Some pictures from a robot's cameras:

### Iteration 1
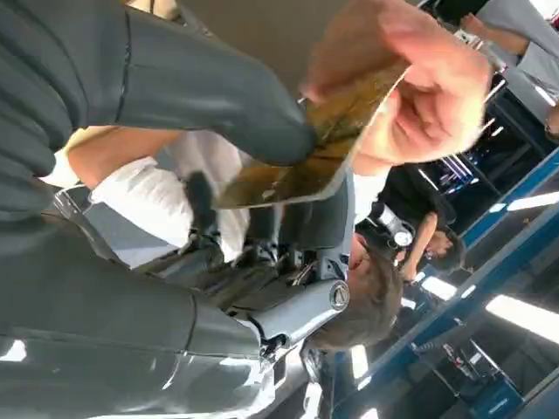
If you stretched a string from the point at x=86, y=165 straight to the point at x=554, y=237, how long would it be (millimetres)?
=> 4005 mm.

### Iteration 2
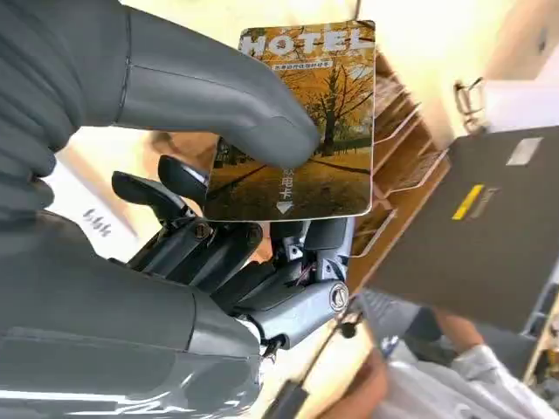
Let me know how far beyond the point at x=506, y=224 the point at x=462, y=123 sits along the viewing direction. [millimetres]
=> 230 mm.

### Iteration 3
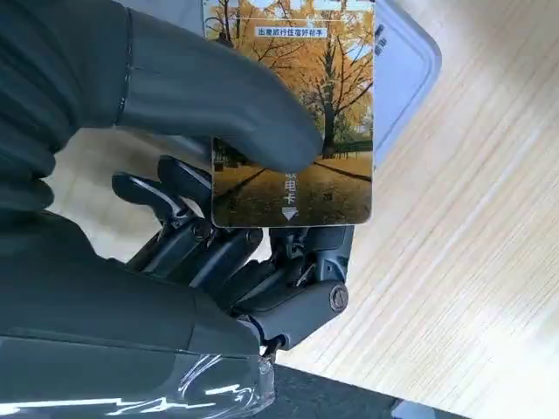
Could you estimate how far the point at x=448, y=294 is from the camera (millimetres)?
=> 226 mm.
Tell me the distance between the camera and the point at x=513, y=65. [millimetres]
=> 177 mm.
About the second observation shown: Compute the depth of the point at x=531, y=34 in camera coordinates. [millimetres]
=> 803 mm.
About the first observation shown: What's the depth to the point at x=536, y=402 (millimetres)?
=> 1939 mm.
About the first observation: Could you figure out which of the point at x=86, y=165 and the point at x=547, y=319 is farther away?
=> The point at x=547, y=319.
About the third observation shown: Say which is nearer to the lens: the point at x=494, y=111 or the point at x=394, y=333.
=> The point at x=494, y=111.
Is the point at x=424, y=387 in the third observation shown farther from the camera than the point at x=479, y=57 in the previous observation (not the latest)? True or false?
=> False.
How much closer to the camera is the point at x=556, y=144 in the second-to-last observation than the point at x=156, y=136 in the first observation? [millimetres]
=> 144 mm.
